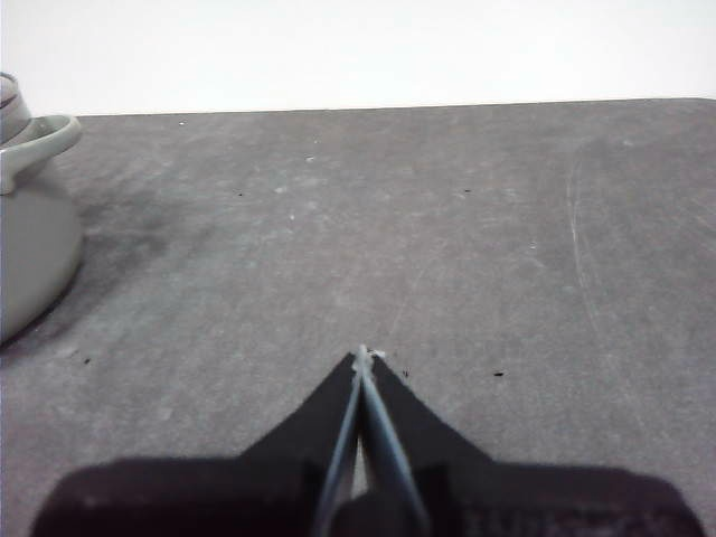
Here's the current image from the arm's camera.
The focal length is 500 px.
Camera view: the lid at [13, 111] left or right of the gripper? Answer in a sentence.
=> Compared with the jaws, the lid at [13, 111] is off to the left.
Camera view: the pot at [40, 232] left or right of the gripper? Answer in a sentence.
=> Compared with the jaws, the pot at [40, 232] is off to the left.
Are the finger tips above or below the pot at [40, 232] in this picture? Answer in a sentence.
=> In the picture, the finger tips are below the pot at [40, 232].
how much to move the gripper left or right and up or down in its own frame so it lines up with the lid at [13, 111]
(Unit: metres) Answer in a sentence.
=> The in-plane displacement from the gripper axis to the lid at [13, 111] amounts to 0.212 m left and 0.050 m up.
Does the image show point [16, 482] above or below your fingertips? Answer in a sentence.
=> Point [16, 482] appears below the fingertips in the image.
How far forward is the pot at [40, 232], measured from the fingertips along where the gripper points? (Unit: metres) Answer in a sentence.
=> The forward distance from the fingertips along the approach axis to the pot at [40, 232] is 0.193 m.
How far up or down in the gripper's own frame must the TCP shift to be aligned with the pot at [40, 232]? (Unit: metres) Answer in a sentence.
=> The up/down offset of the pot at [40, 232] from the tool axis, in gripper coordinates, is 0.024 m down.
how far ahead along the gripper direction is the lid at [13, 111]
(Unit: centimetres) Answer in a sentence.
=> For the fingertips to be even with the lid at [13, 111], the arm must advance 20.3 cm.
